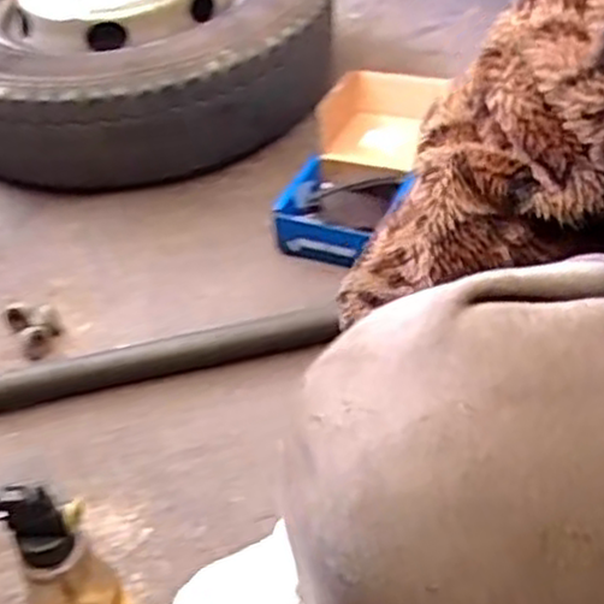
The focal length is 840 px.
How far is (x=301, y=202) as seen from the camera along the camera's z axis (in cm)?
97.6

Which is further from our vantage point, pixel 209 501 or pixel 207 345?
pixel 207 345

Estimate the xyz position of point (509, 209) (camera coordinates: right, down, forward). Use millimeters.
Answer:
(81, -37, 342)

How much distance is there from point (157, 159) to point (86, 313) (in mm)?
254

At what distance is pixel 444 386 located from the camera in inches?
9.15

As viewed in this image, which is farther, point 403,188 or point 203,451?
point 403,188

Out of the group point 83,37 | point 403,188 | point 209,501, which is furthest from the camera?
point 83,37

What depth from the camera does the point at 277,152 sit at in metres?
1.123

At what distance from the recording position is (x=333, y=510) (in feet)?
0.759

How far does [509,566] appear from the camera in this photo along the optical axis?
0.715 feet

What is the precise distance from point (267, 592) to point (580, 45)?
1.086 feet

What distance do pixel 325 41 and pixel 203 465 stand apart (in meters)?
0.651

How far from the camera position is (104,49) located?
104.7 cm

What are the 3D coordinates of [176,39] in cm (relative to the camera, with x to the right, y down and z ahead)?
(-16.0, -33.6, 104.4)

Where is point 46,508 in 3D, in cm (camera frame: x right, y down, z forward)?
(-16.5, 13.3, 52.9)

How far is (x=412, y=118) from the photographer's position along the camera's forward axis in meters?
1.080

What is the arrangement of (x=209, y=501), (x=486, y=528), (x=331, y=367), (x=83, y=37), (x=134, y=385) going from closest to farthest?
1. (x=486, y=528)
2. (x=331, y=367)
3. (x=209, y=501)
4. (x=134, y=385)
5. (x=83, y=37)

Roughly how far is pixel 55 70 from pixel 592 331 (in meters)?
0.883

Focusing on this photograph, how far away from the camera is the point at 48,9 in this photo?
3.589ft

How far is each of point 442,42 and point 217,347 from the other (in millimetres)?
800

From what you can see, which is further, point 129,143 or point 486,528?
point 129,143

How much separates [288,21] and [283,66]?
6.0 centimetres

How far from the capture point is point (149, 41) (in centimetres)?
106.9
